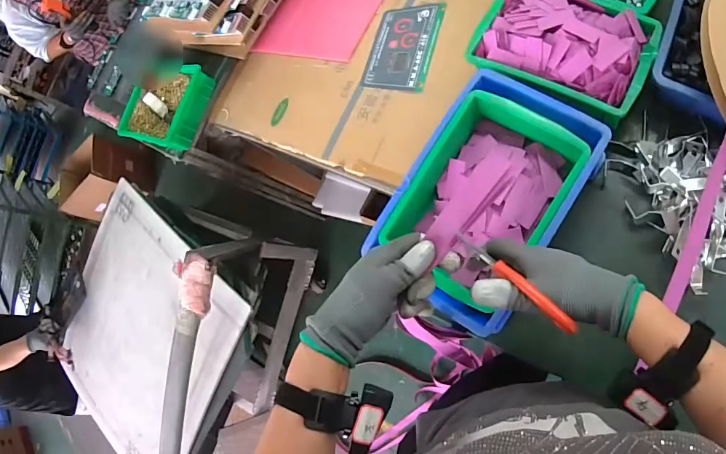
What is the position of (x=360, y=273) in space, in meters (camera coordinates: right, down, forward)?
(-0.003, 0.040, 0.389)

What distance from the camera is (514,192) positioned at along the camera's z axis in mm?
537

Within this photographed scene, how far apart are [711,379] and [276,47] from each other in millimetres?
924

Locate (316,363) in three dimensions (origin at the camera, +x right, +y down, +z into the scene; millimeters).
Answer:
(-44, 116, 376)

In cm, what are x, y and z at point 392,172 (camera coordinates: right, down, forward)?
(4.6, -8.5, 70.4)

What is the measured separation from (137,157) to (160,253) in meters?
1.14

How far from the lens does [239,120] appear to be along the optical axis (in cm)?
88.6

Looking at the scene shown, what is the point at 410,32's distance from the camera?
0.75 metres

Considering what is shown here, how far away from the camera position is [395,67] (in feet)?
2.45

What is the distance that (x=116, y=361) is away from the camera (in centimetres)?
94.7

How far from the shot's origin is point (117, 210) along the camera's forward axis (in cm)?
102.2

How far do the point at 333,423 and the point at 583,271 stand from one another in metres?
0.25

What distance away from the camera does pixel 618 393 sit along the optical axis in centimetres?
32.0

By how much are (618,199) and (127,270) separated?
1020mm

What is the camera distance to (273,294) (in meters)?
1.38

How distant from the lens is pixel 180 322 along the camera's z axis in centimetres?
65.2
